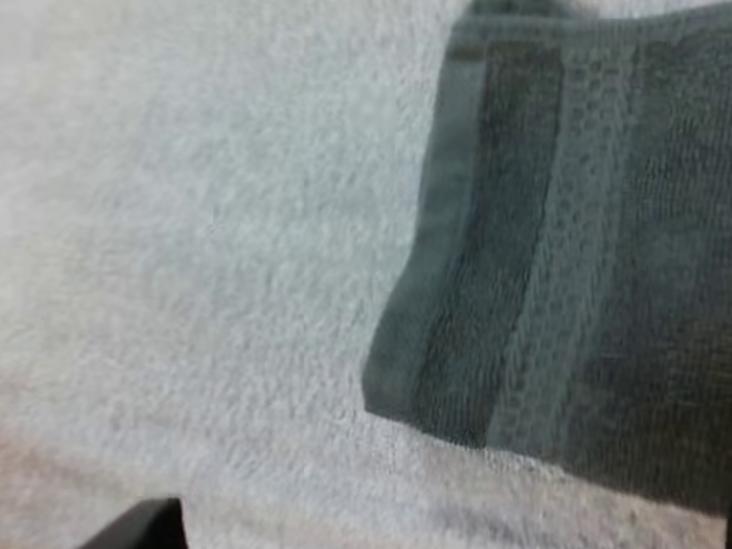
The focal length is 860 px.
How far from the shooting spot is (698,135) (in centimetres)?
25.6

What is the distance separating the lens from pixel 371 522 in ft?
1.03

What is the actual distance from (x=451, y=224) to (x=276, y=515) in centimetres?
13.3

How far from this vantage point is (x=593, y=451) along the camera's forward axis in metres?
0.26

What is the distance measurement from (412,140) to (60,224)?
0.599 ft

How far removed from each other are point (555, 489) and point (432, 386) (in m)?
0.05

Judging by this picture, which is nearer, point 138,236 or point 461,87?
point 461,87

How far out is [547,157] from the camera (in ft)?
0.95

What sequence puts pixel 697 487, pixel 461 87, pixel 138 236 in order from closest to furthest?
pixel 697 487 < pixel 461 87 < pixel 138 236

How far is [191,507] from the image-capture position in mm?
357

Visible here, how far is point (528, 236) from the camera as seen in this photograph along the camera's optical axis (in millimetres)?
290

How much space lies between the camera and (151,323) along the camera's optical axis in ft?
1.24

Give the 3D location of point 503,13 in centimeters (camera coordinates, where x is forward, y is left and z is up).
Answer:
(30.7, -4.9, 9.2)

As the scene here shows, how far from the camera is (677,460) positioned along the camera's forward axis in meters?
0.24

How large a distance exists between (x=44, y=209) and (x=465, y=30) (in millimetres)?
221

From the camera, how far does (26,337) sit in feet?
1.36

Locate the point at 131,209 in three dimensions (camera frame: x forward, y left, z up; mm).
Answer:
(389, 103, 28)

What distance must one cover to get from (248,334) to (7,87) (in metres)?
0.19

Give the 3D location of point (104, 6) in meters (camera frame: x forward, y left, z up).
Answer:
(0.408, 0.119, 0.122)

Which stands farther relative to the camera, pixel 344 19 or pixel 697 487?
pixel 344 19

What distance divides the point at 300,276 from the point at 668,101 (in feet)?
0.50

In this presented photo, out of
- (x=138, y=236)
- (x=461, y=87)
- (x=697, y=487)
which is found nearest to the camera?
(x=697, y=487)
